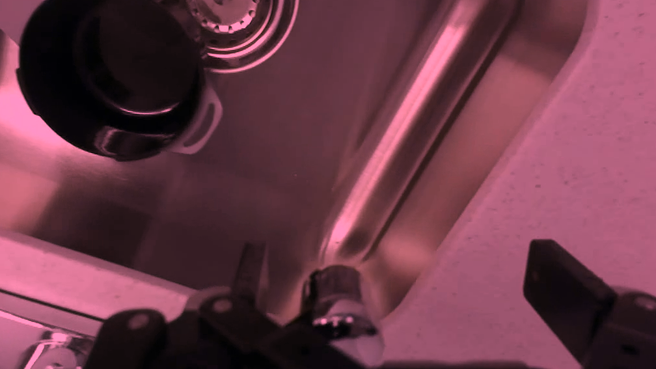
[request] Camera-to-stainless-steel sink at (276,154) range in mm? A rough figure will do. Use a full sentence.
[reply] The camera sees the stainless-steel sink at (276,154) at a depth of 416 millimetres.
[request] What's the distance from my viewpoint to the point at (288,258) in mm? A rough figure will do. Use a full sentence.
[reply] The camera sees the point at (288,258) at a depth of 450 millimetres.
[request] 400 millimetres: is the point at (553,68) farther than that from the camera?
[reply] No
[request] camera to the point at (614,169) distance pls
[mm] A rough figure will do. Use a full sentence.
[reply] The point at (614,169) appears at a camera distance of 293 millimetres.
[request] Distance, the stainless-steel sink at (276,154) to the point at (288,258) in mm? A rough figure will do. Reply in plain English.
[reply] Straight-line distance, the stainless-steel sink at (276,154) to the point at (288,258): 102 millimetres.
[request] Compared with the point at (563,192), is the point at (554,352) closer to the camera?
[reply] No
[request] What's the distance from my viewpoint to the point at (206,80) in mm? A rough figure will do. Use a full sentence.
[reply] The point at (206,80) appears at a camera distance of 314 millimetres.
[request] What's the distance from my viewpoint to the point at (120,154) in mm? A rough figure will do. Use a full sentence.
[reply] The depth of the point at (120,154) is 319 millimetres.
